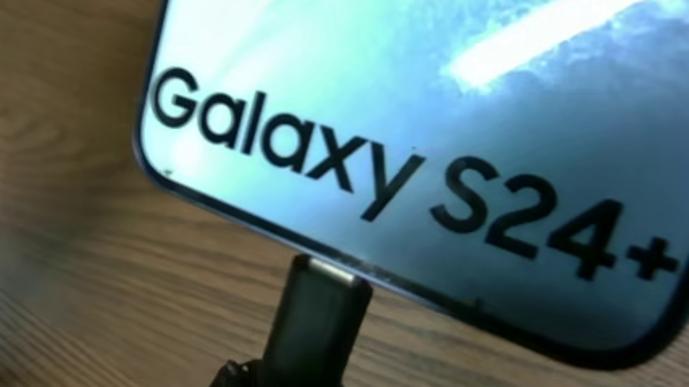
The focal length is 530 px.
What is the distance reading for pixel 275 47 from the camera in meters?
0.070

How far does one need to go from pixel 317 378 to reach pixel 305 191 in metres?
0.028

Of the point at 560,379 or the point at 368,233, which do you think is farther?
the point at 560,379

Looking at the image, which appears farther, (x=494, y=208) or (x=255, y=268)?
(x=255, y=268)

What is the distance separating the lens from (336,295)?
0.073m

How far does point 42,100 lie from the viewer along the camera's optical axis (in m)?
0.362

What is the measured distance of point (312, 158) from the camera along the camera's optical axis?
0.228 ft

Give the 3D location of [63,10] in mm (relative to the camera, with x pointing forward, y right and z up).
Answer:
(370, -208, 136)

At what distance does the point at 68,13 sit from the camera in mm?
368

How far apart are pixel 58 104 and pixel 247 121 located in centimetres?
34.7

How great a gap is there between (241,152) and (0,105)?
398mm

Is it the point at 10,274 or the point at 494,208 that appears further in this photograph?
the point at 10,274

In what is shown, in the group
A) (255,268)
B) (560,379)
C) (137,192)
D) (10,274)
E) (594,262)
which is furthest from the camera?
(10,274)

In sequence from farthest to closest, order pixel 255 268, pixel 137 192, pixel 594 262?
pixel 137 192 → pixel 255 268 → pixel 594 262

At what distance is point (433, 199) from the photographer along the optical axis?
0.211 ft

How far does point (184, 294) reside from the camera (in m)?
0.299

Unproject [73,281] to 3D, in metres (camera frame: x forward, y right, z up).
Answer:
(0.327, -0.178, -0.058)

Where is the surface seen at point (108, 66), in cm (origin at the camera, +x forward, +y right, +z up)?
(34.6, -16.2, 8.7)

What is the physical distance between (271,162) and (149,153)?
2.2 centimetres

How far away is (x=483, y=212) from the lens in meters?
0.062

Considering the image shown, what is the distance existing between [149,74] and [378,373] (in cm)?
21.3

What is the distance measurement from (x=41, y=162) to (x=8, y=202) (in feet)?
0.135

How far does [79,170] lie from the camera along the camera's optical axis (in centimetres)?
34.0
